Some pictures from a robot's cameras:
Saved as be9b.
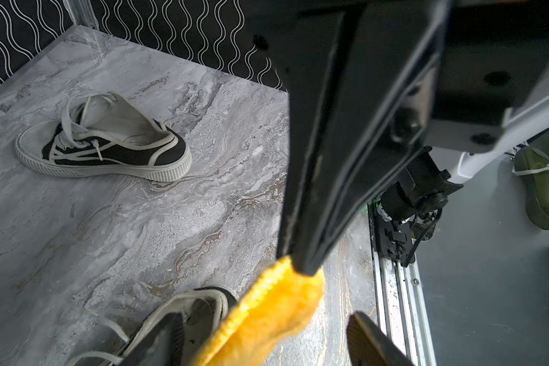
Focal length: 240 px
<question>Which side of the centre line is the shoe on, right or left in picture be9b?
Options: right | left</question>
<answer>left</answer>
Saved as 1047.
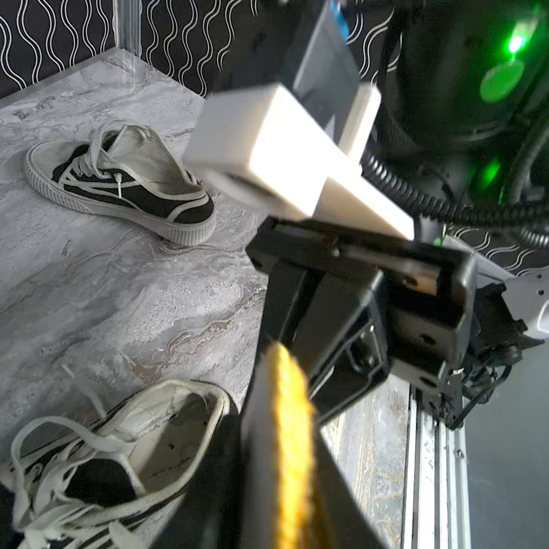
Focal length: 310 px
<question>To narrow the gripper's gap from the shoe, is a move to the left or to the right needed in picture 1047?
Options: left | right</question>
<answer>left</answer>
